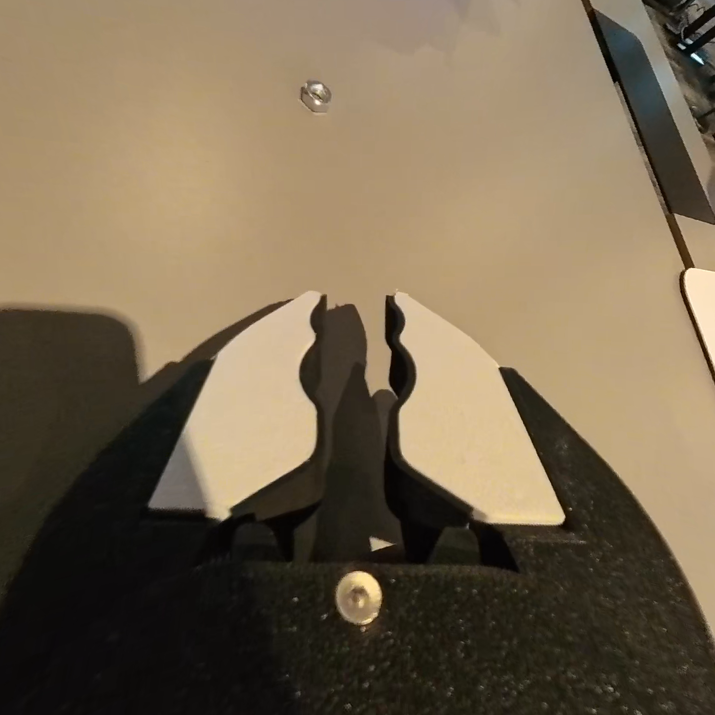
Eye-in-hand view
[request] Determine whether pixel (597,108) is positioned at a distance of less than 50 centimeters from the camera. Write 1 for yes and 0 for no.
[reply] 1
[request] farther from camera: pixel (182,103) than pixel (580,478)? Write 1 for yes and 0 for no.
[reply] 1
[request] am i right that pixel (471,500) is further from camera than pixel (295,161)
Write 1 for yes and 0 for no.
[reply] 0
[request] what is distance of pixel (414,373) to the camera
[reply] approximately 8.9 centimeters
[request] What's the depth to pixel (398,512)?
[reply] approximately 8.0 centimeters
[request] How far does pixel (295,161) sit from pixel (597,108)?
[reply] approximately 32.4 centimeters
